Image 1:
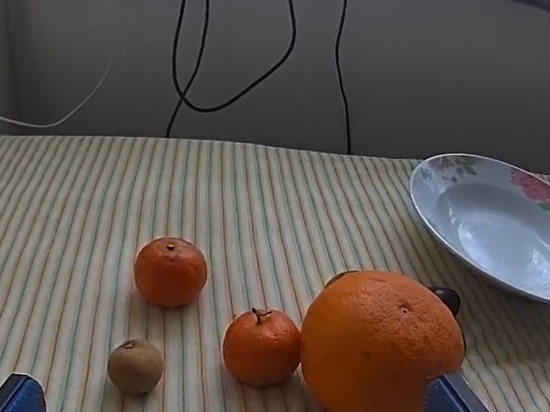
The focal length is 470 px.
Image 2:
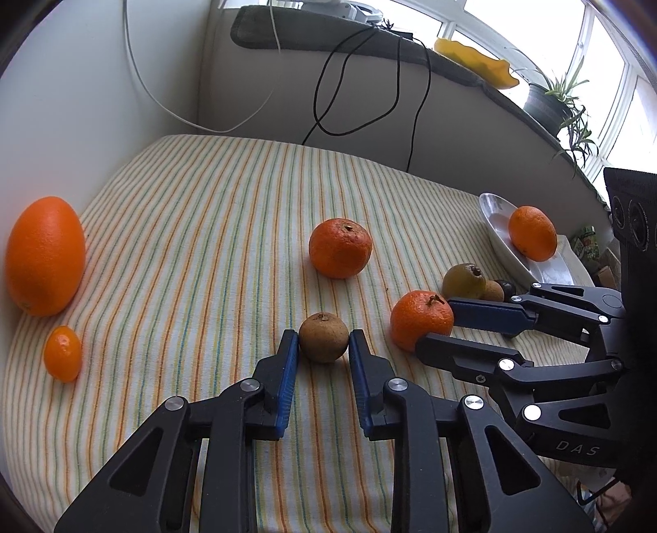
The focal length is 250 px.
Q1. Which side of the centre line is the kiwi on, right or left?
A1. Right.

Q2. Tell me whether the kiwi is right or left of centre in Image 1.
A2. Left.

